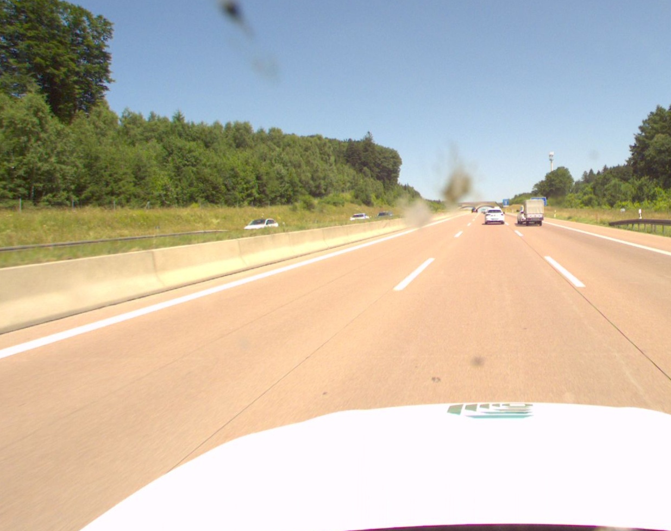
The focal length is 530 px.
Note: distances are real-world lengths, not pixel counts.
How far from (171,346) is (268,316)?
1.57 meters

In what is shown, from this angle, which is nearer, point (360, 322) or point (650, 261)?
point (360, 322)

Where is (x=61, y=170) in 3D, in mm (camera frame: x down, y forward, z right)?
(-8592, 53908, -22644)

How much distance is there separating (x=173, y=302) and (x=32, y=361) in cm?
347

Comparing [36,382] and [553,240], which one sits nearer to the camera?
[36,382]

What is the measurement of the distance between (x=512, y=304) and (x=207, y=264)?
7.90 m

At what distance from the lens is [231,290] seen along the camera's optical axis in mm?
11099

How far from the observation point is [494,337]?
5914 millimetres

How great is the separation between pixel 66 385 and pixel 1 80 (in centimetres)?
10094

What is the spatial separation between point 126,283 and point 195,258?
2372 millimetres

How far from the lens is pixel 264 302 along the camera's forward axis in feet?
30.8

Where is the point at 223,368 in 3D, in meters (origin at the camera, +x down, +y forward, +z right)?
(0.95, 5.71, -0.97)

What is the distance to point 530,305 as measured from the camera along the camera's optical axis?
756 centimetres

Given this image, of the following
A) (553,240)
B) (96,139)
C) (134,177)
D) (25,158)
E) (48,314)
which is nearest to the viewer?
(48,314)

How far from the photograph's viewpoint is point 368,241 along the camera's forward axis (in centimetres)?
2453

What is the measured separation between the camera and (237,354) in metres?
6.13

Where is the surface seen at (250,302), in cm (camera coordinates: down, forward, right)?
(56, 960, -126)

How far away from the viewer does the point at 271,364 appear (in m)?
5.60

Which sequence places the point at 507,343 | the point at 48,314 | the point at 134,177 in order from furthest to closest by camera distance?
the point at 134,177, the point at 48,314, the point at 507,343

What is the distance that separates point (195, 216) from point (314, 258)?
44889 millimetres

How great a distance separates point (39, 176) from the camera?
5451 centimetres

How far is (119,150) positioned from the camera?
223 feet
